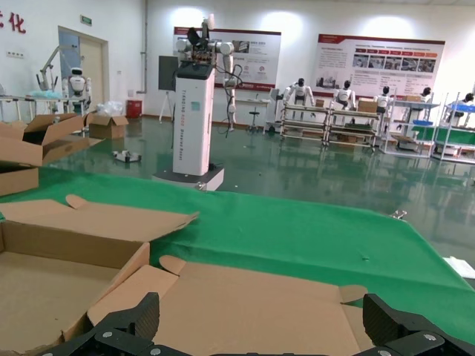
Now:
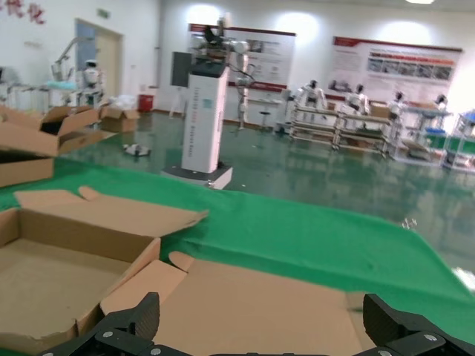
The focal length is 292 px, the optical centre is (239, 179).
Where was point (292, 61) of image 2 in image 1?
[279, 60]
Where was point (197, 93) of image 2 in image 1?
[185, 96]
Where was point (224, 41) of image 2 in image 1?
[210, 43]
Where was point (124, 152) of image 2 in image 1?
[114, 159]
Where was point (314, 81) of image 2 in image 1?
[301, 79]
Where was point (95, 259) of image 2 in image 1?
[84, 267]
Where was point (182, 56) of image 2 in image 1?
[168, 60]
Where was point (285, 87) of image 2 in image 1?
[273, 86]
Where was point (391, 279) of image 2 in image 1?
[384, 270]
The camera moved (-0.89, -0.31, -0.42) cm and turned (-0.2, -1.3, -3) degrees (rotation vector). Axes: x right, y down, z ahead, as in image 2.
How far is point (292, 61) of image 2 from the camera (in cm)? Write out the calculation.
Match in image 1: (279, 60)
Lens distortion: small
Corrected for the turn = (279, 60) rotated by (0.2, 1.3, 3) degrees = (292, 61)
Shift in x = 292 − 292 = 0 px, too small to triangulate
Estimated depth ≈ 655.1 cm
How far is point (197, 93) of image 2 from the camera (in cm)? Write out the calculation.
Match in image 1: (185, 96)
Lens distortion: small
Corrected for the turn = (185, 96) rotated by (0.2, 1.3, 3) degrees = (196, 93)
Shift in x = 196 − 197 = -1 px, too small to triangulate
Estimated depth ≈ 246.0 cm
